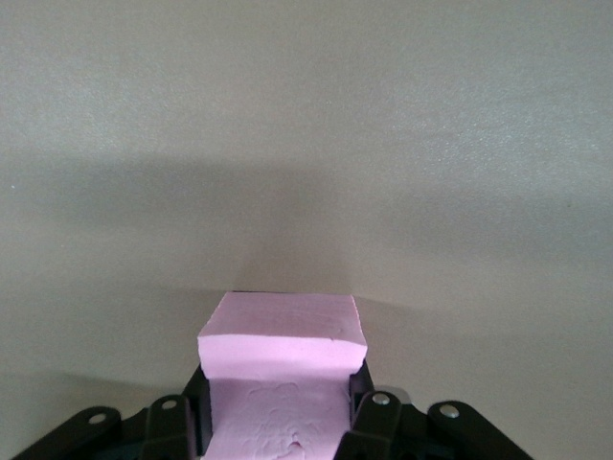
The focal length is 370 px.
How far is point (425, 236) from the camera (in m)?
0.179
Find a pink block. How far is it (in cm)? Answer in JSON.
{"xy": [282, 354], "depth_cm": 12.4}
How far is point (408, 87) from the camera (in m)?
0.167
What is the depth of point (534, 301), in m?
0.182
